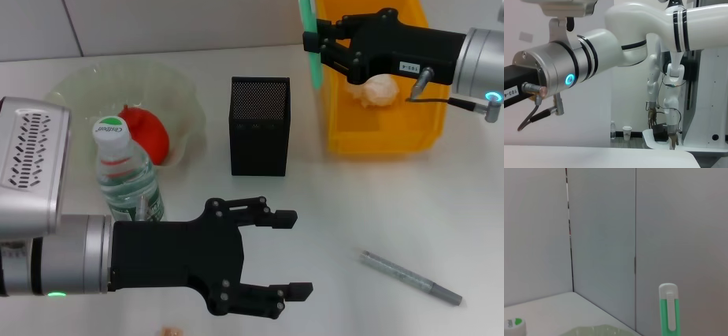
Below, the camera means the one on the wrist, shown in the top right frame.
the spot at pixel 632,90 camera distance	8.8 feet
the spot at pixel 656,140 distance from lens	6.8 feet
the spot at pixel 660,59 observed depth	7.0 feet
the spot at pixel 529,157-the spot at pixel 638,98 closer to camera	the spot at pixel 529,157
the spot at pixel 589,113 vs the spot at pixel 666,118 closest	the spot at pixel 589,113
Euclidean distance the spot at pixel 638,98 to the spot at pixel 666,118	3.0 feet
